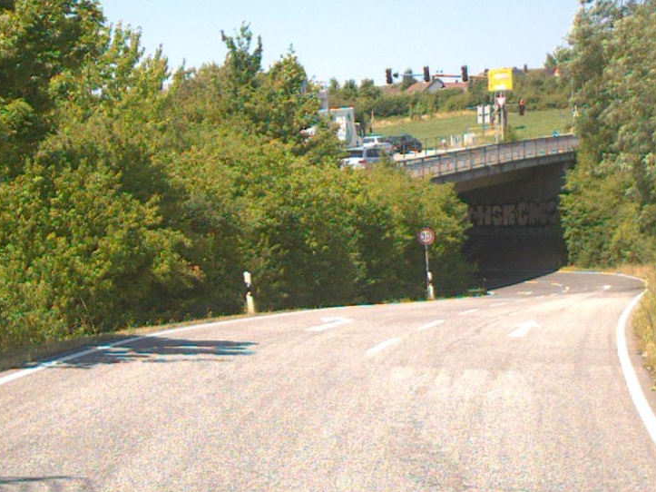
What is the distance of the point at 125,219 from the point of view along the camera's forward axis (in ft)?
84.4

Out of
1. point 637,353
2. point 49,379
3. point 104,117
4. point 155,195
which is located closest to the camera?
point 49,379

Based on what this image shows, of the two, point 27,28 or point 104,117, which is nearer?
point 27,28

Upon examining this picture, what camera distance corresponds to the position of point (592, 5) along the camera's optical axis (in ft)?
179

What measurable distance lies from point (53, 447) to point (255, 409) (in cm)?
271

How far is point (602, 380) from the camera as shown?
15639 millimetres

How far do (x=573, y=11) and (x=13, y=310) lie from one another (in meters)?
37.4

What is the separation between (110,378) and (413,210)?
136 ft

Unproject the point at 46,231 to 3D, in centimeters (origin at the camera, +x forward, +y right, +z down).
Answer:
(2516, -485, -22)

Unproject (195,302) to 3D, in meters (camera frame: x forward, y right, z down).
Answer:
(27.96, -2.53, 1.03)

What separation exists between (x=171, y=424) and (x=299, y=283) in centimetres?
2614

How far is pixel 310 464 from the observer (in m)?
9.45

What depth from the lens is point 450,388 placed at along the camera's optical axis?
14.3m

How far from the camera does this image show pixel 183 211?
28.9m

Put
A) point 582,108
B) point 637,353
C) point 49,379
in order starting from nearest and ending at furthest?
point 49,379
point 637,353
point 582,108

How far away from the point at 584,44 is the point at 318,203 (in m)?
16.6

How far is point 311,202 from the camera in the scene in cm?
3781

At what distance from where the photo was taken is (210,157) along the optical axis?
34628 mm

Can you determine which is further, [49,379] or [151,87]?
[151,87]

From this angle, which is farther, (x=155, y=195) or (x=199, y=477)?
(x=155, y=195)

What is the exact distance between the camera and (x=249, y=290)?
30337 mm

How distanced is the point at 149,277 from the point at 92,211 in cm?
180

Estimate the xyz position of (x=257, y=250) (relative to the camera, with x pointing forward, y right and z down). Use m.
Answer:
(33.77, -1.63, 0.10)
